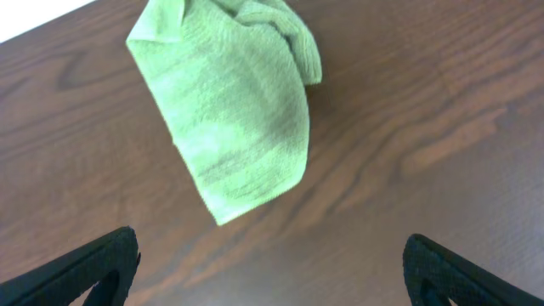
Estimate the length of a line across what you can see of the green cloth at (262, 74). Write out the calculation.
Real size: about 16.8 cm
Opposite edges: (165, 121), (317, 49)
Size in the image = sqrt((317 - 165)^2 + (121 - 49)^2) = 168 px
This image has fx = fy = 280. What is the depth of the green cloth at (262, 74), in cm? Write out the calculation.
Distance = focal length * real size / size in the image = 280 * 16.8 / 168 = 28.0 cm
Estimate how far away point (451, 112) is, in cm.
26.7
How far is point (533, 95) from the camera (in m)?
0.264
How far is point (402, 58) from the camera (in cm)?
28.5
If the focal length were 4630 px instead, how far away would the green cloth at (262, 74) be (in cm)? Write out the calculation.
Distance = focal length * real size / size in the image = 4630 * 16.8 / 168 = 463.0 cm
